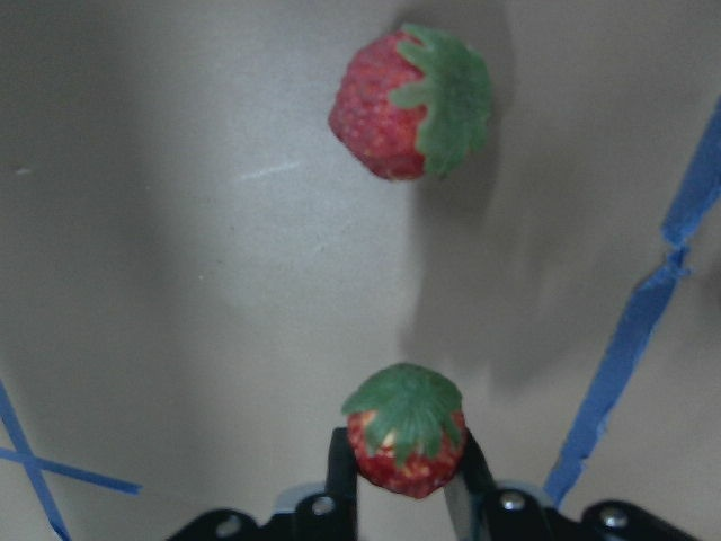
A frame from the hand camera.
Would you say the spot at x=113, y=419 or the spot at x=190, y=366 is farther from the camera? Answer in JSON.
Answer:
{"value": "spot at x=113, y=419"}
Depth of the spot at x=331, y=143 from the viewer? (in meters) Answer in JSON.
Answer:
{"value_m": 0.13}
Where along the depth axis is the spot at x=374, y=313, counting from the camera? (in meters) Answer in JSON.
Answer:
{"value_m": 0.16}
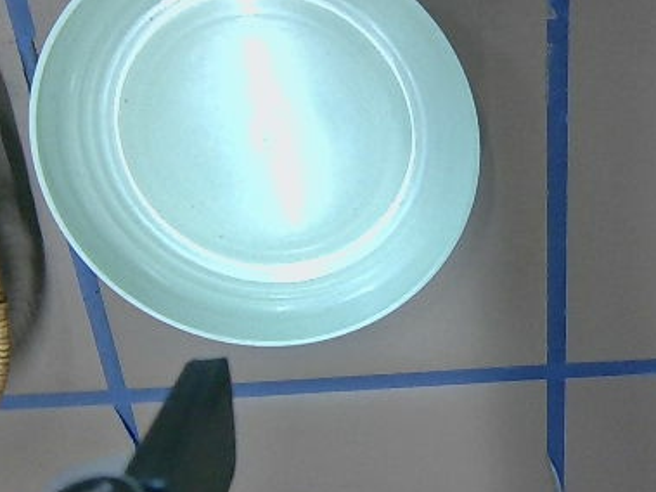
Depth of the spot at x=371, y=458 from the viewer? (in meters) Answer in JSON.
Answer:
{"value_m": 0.47}
Where along the depth axis is the spot at x=32, y=387, counting from the camera? (in meters) Answer in JSON.
Answer:
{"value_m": 0.47}
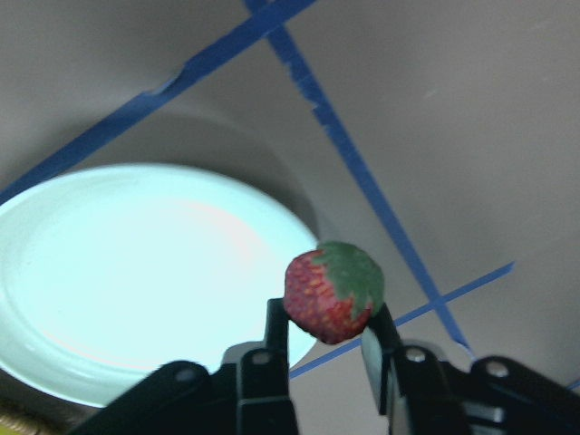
Depth of the spot at x=422, y=283 from the viewer? (in meters) Answer in JSON.
Answer:
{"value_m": 0.30}
Where along the depth axis is the spot at x=159, y=176, counting from the camera? (in meters) Answer in JSON.
Answer:
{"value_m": 0.19}
